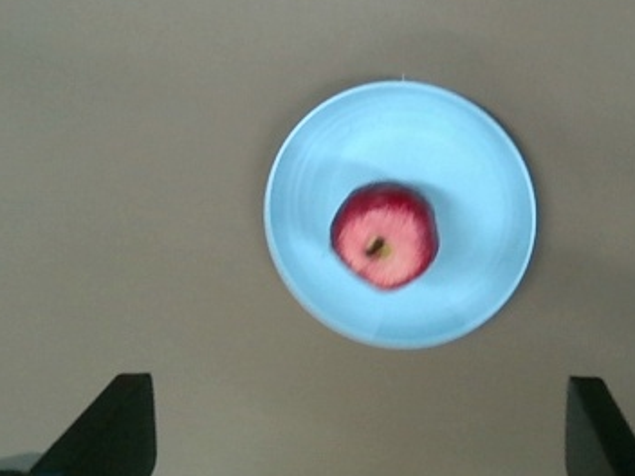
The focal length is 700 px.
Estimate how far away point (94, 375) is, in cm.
59.3
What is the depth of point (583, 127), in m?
0.508
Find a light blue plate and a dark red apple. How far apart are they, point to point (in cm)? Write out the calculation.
Light blue plate: pixel (417, 136), depth ≈ 51.5 cm
Dark red apple: pixel (385, 237), depth ≈ 45.2 cm
Gap in the image plane ≈ 7.0 cm
Depth gap = 51.5 - 45.2 = 6.3 cm
Straight-line distance = sqrt(gap in the image plane^2 + depth gap^2) = sqrt(7.0^2 + 6.3^2) = 9.4 cm
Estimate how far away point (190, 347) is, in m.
0.578
